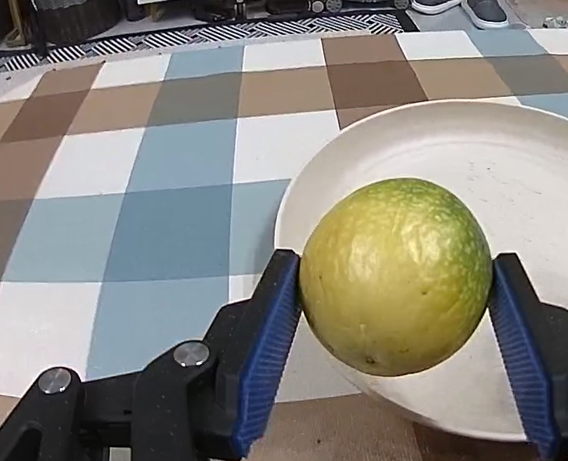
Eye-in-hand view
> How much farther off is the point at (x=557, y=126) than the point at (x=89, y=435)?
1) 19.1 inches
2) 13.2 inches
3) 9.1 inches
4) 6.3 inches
4)
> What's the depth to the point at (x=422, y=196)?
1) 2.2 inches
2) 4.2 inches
2)
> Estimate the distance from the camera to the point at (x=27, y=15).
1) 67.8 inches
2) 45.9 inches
1)
